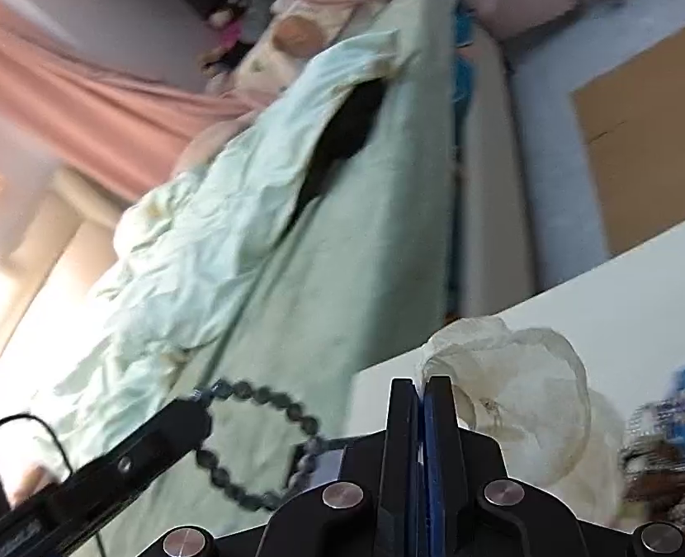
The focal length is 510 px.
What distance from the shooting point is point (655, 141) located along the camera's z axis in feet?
2.86

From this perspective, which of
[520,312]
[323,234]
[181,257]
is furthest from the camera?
[181,257]

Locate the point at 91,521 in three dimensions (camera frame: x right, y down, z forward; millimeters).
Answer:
(-90, 84, 147)

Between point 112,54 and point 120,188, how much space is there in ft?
2.14

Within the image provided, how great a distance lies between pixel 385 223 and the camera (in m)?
0.62

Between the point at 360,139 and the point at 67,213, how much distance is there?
213.7cm

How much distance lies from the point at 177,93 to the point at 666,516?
2.08m

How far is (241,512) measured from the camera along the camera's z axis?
18.67 inches

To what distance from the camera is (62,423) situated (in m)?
1.22

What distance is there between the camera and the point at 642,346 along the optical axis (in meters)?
0.24

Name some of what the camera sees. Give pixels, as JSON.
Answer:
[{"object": "sheer white organza pouch", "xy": [531, 398]}]

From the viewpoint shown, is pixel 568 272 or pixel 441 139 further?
pixel 568 272

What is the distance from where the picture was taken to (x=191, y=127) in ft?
6.54

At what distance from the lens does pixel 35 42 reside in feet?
5.74

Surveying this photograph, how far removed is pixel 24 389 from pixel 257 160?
107.8 centimetres

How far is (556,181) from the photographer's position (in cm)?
107.0

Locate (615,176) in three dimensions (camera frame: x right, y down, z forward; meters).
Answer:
(0.556, -0.211, 0.923)

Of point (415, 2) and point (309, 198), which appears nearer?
point (309, 198)
